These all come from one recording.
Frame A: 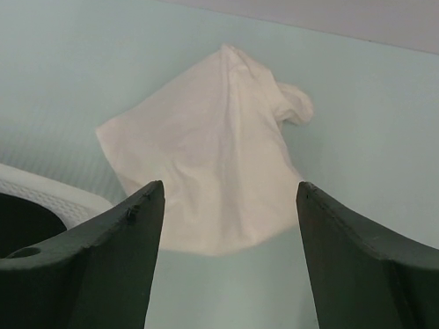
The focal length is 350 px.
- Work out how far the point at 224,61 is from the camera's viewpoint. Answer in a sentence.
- The distance from the camera to the point at 224,61 is 452 millimetres.
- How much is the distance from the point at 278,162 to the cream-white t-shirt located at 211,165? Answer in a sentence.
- The straight-line distance between the point at 278,162 and the cream-white t-shirt located at 211,165 is 77 millimetres.
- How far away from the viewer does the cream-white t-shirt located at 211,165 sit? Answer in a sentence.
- The cream-white t-shirt located at 211,165 sits 383 millimetres from the camera.
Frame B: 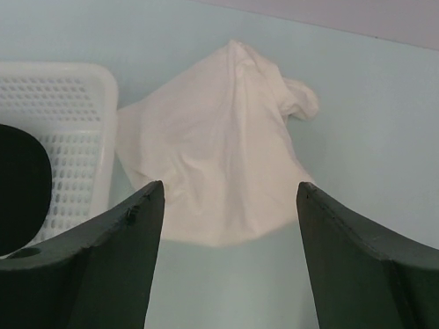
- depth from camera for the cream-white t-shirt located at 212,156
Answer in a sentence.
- The camera is separated from the cream-white t-shirt located at 212,156 by 389 millimetres.
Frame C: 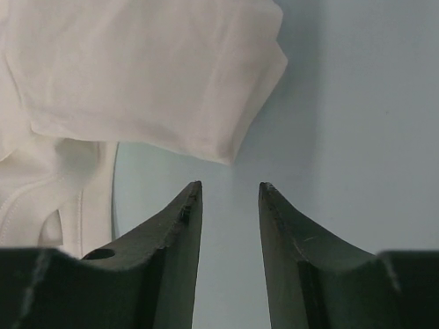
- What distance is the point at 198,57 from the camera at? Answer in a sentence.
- The range from the camera to the point at 198,57 is 165 millimetres.
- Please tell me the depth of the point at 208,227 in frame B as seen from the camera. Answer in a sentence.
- The camera sees the point at 208,227 in frame B at a depth of 372 millimetres.
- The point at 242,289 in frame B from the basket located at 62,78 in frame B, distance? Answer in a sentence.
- From the point at 242,289 in frame B to the basket located at 62,78 in frame B it is 326 millimetres.
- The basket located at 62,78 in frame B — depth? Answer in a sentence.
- The range from the camera to the basket located at 62,78 in frame B is 394 millimetres.
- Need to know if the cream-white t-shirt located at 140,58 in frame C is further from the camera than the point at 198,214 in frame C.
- yes
